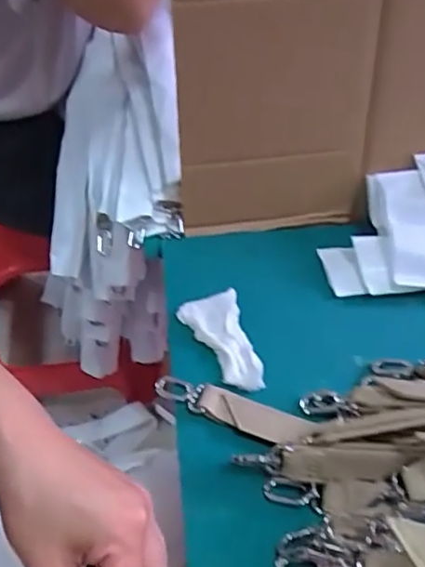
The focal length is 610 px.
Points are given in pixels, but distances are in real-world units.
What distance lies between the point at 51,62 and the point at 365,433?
672 millimetres

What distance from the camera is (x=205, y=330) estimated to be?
1.603ft

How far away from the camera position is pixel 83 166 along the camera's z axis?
0.766 meters

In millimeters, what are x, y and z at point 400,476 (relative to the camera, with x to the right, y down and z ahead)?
(113, 117, 372)

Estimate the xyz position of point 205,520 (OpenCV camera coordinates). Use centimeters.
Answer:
(-0.5, 15.5, 39.8)

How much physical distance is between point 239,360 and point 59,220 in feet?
1.341

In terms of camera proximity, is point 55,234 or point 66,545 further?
point 55,234

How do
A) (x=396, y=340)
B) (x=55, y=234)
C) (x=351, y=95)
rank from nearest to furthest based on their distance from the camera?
(x=396, y=340) < (x=351, y=95) < (x=55, y=234)

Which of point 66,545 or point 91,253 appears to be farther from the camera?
point 91,253

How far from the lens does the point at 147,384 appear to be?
4.086 feet

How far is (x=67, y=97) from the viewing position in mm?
850

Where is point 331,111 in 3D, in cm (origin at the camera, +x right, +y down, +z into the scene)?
(13.7, -19.9, 70.8)

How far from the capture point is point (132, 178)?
0.638m

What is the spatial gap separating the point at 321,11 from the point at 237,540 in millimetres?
422

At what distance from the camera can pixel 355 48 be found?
57.7cm

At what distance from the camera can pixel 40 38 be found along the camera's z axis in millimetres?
785

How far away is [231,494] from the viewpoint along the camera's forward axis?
1.334 feet

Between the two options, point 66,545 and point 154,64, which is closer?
point 66,545

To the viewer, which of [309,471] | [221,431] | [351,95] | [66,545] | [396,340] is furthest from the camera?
[351,95]

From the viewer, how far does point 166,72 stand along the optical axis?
2.244ft

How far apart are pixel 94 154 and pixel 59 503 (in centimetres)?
52.7

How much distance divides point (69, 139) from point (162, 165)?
0.247 metres

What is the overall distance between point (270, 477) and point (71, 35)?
2.146 ft
